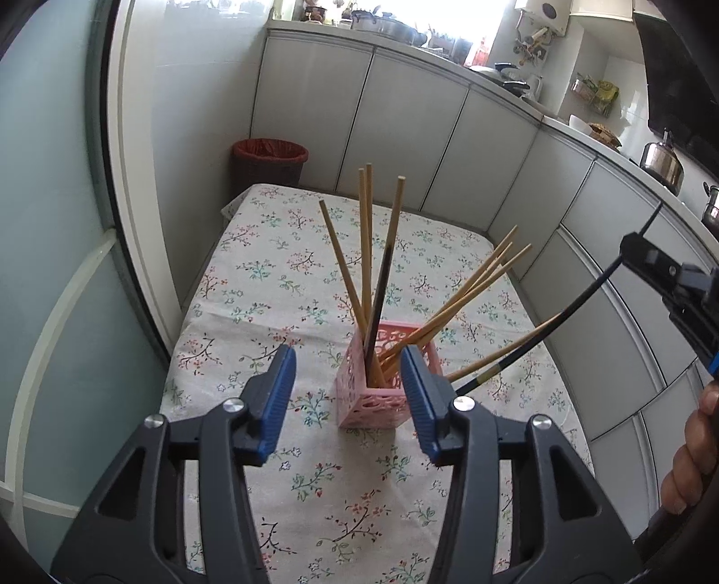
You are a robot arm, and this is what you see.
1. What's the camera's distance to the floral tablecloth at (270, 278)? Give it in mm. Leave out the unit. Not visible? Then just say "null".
381
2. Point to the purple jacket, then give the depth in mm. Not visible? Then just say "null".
null
